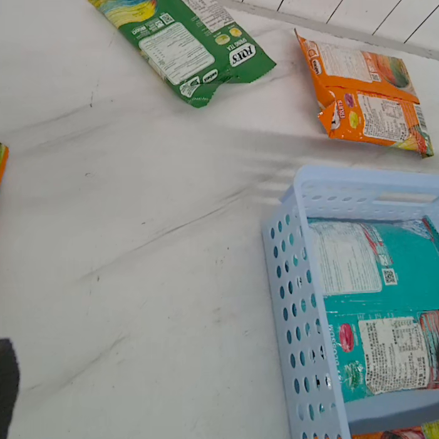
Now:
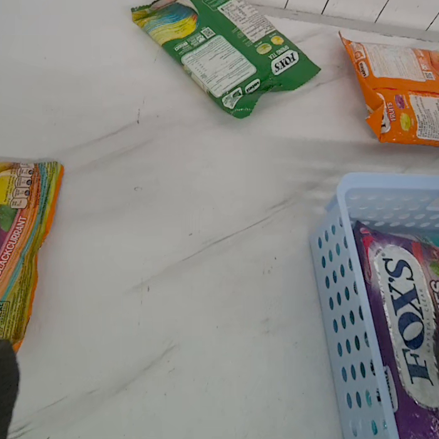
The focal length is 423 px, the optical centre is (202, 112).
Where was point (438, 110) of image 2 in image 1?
[382, 110]
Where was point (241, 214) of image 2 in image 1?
[195, 203]
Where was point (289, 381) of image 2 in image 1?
[238, 369]
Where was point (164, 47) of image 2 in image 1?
[121, 30]
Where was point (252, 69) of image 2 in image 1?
[210, 59]
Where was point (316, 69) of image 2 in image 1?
[272, 64]
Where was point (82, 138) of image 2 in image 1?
[31, 119]
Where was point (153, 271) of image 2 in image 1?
[104, 260]
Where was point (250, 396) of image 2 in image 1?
[200, 385]
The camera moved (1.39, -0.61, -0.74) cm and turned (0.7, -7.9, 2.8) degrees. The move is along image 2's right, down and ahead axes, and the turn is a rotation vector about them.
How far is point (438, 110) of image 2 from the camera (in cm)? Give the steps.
In image 1: (382, 110)
Lens distortion: small
With the camera's turn undone = (382, 110) rotated by (-0.7, 7.9, -2.8) degrees = (455, 104)
Disparity in x = 455 - 438 = 17 px
Pixels from centre = 455 - 202 = 253 px
Depth = (focal length * move right - pixels from centre * move ahead) / disparity = (423 * 1.39 - 253 * (-0.74)) / 17 = (587.97 - (-187.22)) / 17 = 775.19 / 17 = 45.6 cm
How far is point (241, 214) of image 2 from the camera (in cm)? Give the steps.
In image 1: (195, 203)
Lens distortion: small, but non-square pixels can throw off triangulation
Depth: about 37.0 cm
